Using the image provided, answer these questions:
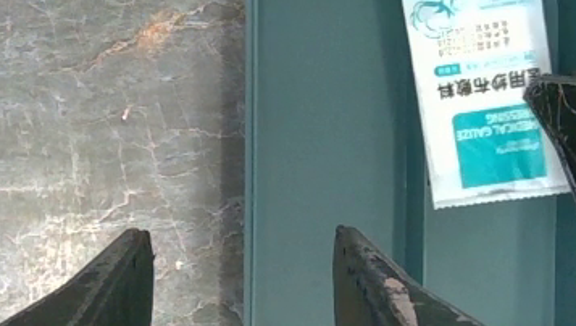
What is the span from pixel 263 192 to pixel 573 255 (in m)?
0.147

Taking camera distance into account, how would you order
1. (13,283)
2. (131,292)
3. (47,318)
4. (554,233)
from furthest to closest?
(554,233), (13,283), (131,292), (47,318)

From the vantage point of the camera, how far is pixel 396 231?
0.329 metres

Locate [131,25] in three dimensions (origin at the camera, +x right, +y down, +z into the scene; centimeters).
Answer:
(-7.0, -6.2, 30.9)

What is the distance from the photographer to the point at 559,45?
0.333 metres

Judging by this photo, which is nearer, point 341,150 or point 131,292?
point 131,292

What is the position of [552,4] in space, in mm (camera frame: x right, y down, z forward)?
(124, -75, 334)

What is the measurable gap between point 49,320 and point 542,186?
0.814ft

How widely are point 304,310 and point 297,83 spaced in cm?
10.5

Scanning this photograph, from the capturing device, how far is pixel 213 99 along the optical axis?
0.315m

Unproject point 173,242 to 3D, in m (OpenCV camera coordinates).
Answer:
(-0.052, 0.036, 0.314)

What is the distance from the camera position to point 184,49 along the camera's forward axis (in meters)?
0.313

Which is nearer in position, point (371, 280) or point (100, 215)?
point (371, 280)

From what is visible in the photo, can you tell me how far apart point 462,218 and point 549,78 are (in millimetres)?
83

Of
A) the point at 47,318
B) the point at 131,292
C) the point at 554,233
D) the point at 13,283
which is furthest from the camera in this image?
the point at 554,233

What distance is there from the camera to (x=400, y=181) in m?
0.329

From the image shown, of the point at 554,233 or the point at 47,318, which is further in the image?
the point at 554,233

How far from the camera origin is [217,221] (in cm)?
31.7

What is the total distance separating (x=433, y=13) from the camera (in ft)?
0.991

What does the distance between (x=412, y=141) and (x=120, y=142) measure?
13.3 cm

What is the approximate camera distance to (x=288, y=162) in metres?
0.321

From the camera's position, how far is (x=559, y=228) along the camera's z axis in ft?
1.114

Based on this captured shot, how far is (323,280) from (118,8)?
0.154 meters
